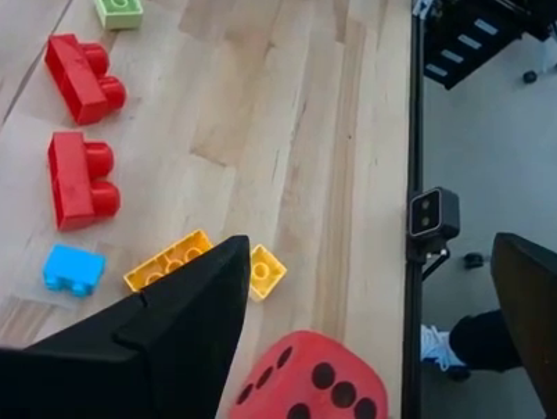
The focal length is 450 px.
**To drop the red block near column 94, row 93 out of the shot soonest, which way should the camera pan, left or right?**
Right

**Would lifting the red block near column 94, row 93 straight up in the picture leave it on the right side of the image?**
No

